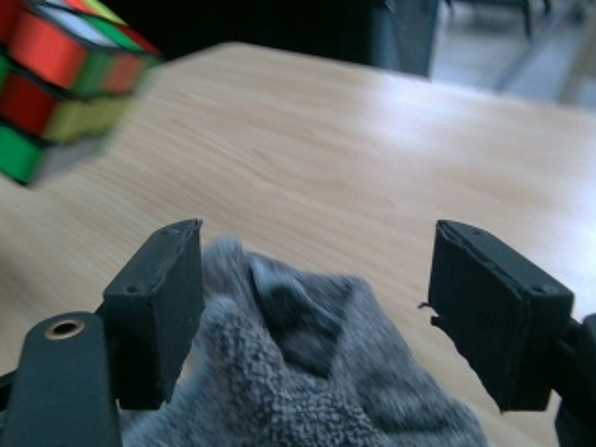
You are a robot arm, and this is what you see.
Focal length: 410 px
Depth order question: does the spot at pixel x=541, y=75 come after the cloth at x=291, y=392 going away from the camera? Answer: Yes
Estimate, in the real 3D scene, the distance from the spot at pixel x=541, y=177 to the cloth at x=291, y=392. Roughly is fine. Answer in a sentence. Answer: Between the spot at pixel x=541, y=177 and the cloth at x=291, y=392, the distance is 277mm.
Is the spot at pixel x=79, y=140 nearer to the camera than the cube at x=21, y=77, or the other way round? Answer in a sentence. Answer: The cube at x=21, y=77 and the spot at pixel x=79, y=140 differ in depth, and the closer of them is the cube at x=21, y=77.
